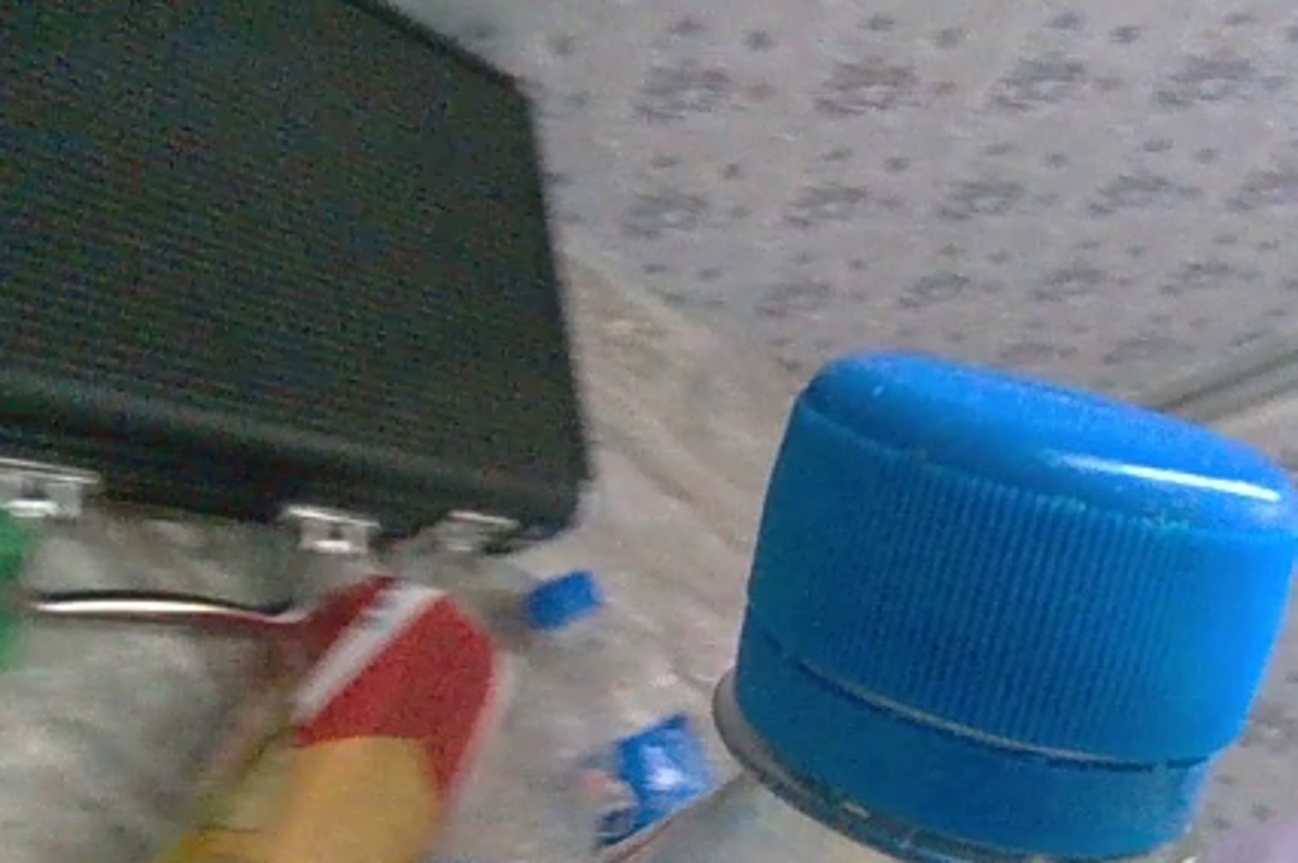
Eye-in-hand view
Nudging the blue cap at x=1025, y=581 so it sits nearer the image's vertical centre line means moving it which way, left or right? Left.
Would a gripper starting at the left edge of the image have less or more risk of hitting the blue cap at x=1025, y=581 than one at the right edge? Less.
